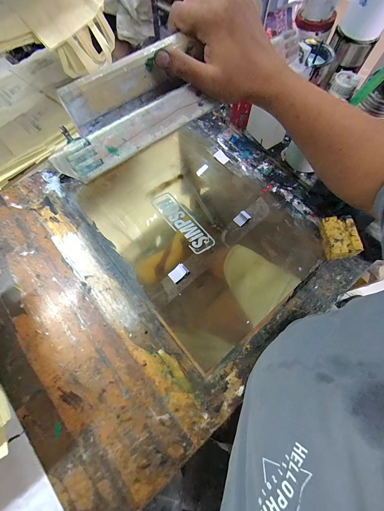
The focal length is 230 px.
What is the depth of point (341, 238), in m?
0.52
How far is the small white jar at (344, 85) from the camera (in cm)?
60.8
